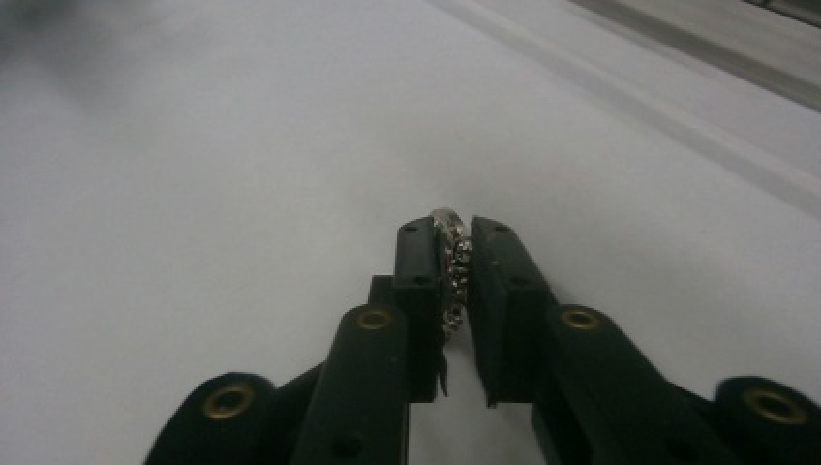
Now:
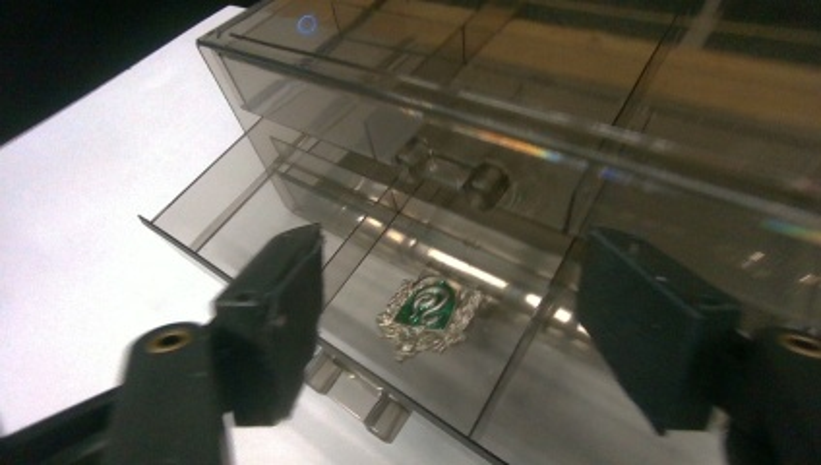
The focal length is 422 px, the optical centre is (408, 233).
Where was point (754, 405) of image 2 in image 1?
on the gripper
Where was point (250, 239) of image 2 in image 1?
out of view
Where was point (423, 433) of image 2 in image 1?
[656, 66]
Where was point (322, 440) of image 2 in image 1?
[550, 64]
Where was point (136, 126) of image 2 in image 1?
out of view
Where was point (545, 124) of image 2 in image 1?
out of view
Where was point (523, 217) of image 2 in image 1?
out of view
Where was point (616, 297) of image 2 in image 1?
on the gripper
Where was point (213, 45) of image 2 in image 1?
out of view
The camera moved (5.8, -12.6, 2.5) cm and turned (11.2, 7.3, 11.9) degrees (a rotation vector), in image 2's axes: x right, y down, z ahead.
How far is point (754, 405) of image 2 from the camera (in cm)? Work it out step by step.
In image 1: it moves with the camera, so can't triangulate
Estimated depth ≈ 6.0 cm
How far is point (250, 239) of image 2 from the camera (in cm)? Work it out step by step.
In image 1: out of view, so can't triangulate
Estimated depth ≈ 23.9 cm
